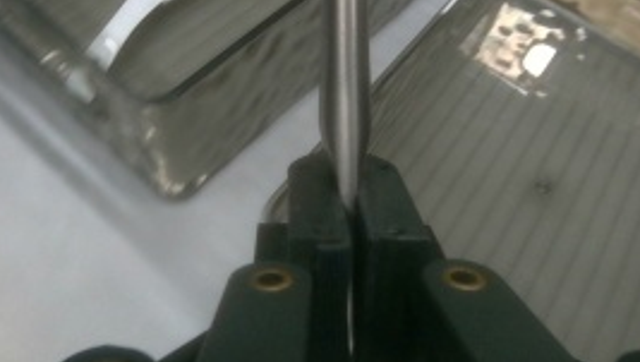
[request] Check if pixel [581, 15] is closer to camera than pixel [41, 121]. (yes/no)
[reply] no
[request] How far does pixel [449, 248] lie from the point of view of this shot? Answer in centimeters.
[reply] about 23.5 centimetres
[request] Pixel [336, 339] or pixel [92, 279], farther from camera?
[reply] pixel [92, 279]
